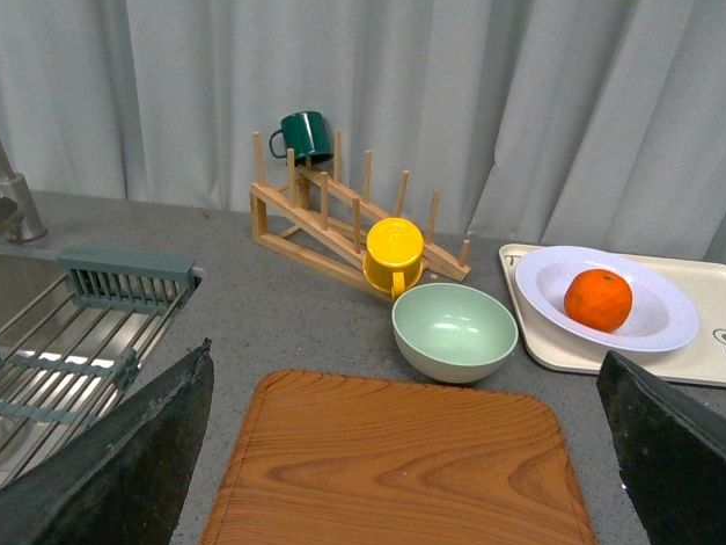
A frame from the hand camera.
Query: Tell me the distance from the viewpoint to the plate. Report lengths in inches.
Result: Somewhere near 23.6 in.
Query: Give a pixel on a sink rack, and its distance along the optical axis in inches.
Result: (82, 331), 25.2 in
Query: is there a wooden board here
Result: yes
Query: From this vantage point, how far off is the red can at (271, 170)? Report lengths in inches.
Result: No red can in view, so I can't say.
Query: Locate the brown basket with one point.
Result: I can't spot any brown basket.
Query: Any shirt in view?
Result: no
